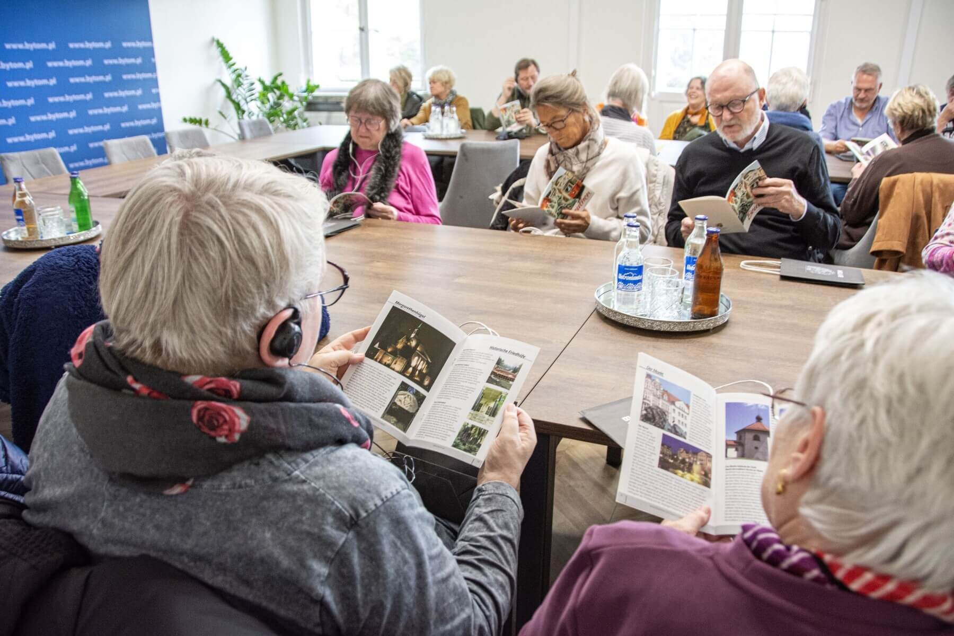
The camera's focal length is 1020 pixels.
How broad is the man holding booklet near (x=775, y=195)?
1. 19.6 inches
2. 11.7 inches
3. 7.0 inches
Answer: 1.
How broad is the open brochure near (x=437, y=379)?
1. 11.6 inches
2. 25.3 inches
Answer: 1.
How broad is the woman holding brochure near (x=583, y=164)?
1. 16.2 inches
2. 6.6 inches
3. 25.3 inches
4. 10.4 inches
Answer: 1.
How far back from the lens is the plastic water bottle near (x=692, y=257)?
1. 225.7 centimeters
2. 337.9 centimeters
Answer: 1.
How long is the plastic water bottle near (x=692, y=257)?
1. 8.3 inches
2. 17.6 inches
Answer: 1.
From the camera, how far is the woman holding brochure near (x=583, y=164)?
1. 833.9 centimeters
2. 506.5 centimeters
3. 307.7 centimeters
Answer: 3.
